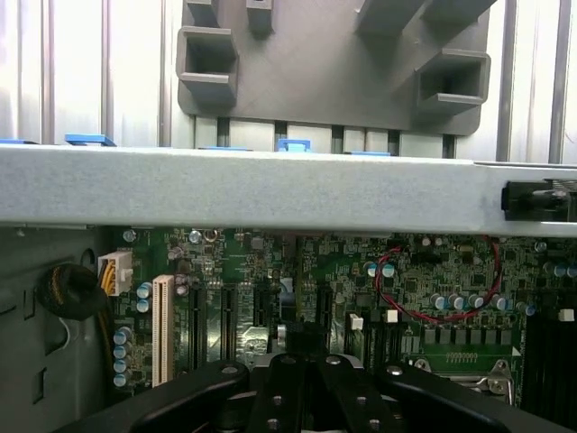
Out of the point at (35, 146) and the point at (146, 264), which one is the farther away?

point at (146, 264)

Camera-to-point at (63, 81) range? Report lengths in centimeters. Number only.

23.9

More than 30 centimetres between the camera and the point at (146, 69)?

No

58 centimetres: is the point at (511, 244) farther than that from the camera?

No

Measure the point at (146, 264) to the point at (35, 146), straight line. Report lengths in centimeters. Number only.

16.2

